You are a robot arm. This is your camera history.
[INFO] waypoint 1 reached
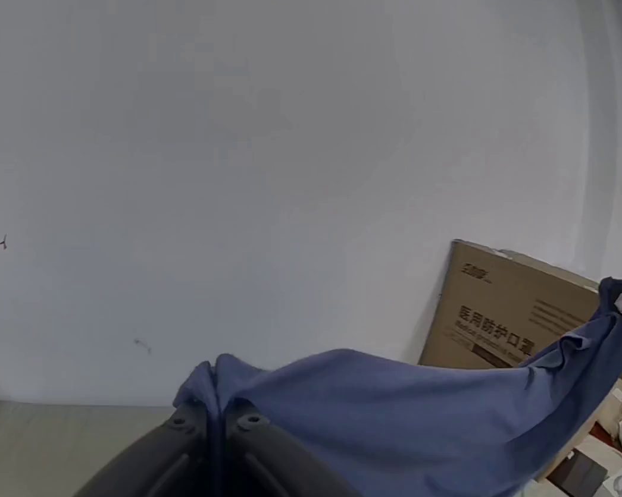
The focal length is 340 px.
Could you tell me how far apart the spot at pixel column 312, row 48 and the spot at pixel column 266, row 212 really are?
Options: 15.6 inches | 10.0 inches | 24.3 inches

15.6 inches

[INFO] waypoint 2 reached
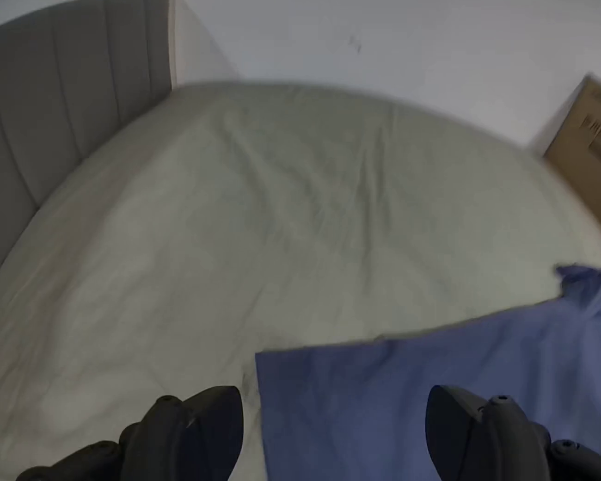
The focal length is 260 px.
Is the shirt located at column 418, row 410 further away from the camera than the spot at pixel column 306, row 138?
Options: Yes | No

No

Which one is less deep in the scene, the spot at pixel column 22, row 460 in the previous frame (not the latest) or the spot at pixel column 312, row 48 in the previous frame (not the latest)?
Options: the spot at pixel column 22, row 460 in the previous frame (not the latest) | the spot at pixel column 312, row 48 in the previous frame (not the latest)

the spot at pixel column 22, row 460 in the previous frame (not the latest)

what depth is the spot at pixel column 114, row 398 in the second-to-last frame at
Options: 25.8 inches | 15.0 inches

25.8 inches

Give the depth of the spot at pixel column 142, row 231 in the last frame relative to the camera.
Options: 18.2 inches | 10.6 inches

10.6 inches

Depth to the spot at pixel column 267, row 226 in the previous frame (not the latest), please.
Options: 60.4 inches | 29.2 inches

29.2 inches

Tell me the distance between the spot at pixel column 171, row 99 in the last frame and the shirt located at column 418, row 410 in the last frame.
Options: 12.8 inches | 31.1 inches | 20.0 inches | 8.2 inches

31.1 inches

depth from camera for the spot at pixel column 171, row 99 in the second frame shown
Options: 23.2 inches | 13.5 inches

23.2 inches

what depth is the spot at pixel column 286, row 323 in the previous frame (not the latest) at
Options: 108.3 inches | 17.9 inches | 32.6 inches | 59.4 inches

32.6 inches

